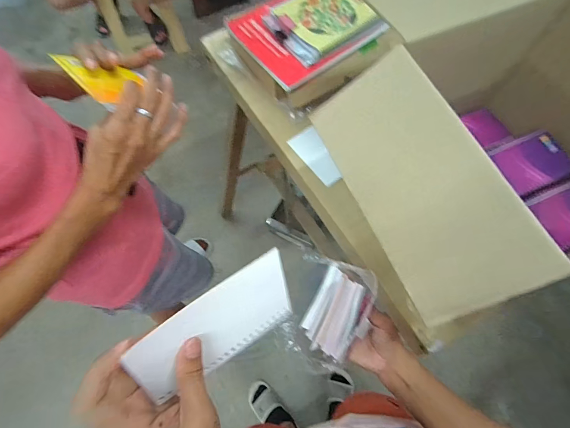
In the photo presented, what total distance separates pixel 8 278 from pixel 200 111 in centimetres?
236.8

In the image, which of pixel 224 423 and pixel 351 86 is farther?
pixel 224 423

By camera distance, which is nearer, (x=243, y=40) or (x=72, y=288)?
(x=72, y=288)

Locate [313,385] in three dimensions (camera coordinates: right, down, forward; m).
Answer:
(0.120, 0.721, 1.384)

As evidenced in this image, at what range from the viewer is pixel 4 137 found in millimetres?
343

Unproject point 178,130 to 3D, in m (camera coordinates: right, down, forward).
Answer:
(-0.129, -0.101, 0.399)

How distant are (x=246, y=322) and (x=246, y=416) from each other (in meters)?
1.244

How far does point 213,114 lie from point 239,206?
1.275 metres

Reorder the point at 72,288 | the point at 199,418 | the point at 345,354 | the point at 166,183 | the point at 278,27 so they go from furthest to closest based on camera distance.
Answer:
the point at 166,183
the point at 278,27
the point at 72,288
the point at 345,354
the point at 199,418

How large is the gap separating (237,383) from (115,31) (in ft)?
6.936

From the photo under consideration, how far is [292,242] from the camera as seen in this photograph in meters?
1.490

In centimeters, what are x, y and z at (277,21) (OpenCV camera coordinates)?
(-1.6, -40.1, 68.8)

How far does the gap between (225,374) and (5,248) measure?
1.109m

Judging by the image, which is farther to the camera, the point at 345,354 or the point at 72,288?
the point at 72,288

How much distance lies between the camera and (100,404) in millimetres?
197

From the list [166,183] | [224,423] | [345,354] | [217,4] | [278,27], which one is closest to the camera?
[345,354]

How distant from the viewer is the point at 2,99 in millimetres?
360

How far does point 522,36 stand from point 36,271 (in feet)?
2.521

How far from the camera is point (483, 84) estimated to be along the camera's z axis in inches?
24.38

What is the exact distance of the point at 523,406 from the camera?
1454 millimetres

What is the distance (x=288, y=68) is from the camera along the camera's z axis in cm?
67.9

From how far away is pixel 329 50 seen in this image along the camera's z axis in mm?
669

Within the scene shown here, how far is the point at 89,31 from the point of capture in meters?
2.153
